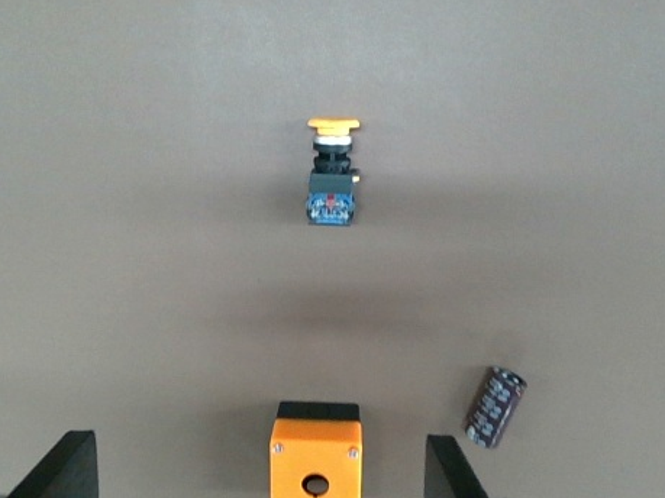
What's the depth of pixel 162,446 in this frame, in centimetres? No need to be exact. Looks like 51 cm.
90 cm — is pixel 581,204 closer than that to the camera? Yes.
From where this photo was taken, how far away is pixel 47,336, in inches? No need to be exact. Approximately 19 in.
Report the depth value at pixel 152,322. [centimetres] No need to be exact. 48 cm or so.
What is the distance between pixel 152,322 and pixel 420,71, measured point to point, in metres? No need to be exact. Somewhere around 0.30 m.
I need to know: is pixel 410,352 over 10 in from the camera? Yes.
